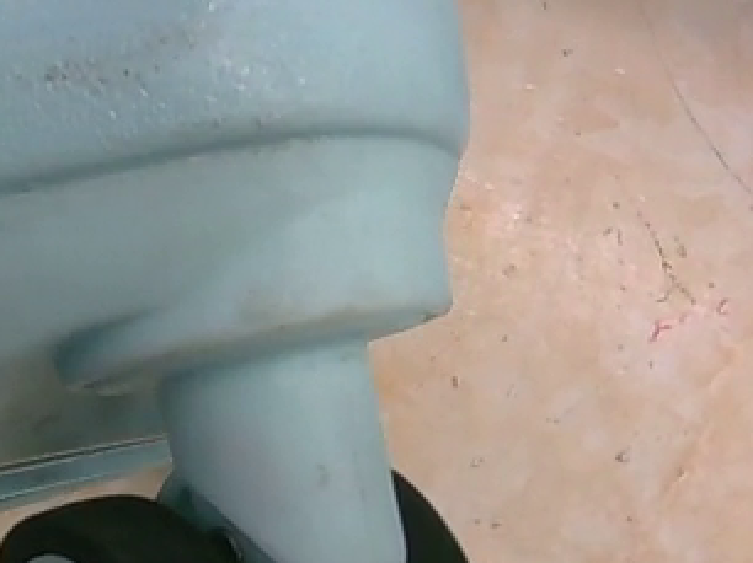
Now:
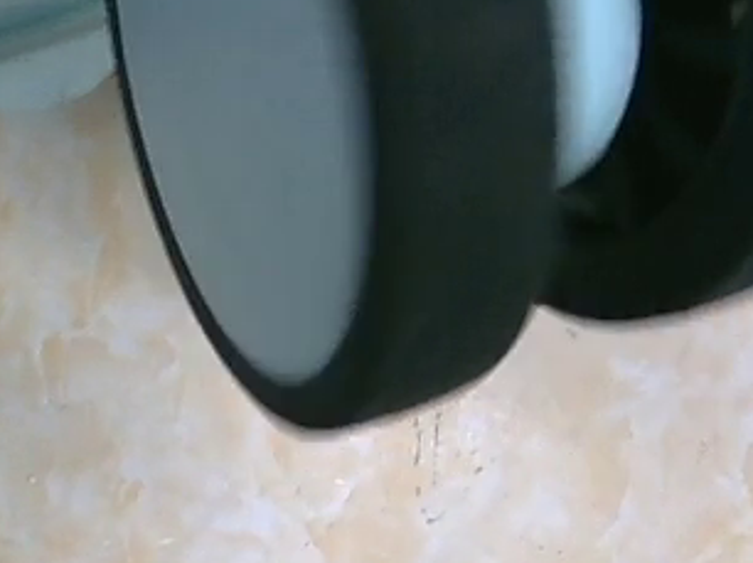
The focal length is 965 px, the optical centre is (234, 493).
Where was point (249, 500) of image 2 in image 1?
out of view
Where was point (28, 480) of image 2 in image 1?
out of view
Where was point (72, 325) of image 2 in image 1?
out of view
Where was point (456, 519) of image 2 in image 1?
out of view
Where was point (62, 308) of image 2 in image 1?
out of view
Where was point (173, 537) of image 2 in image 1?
out of view
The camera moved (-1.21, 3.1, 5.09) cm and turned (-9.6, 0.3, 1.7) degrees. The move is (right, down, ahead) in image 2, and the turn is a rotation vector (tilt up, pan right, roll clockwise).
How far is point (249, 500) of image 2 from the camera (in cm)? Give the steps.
Match in image 1: out of view, so can't triangulate
Depth ≈ 28.6 cm
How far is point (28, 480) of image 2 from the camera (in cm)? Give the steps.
Match in image 1: out of view, so can't triangulate
Depth ≈ 28.0 cm
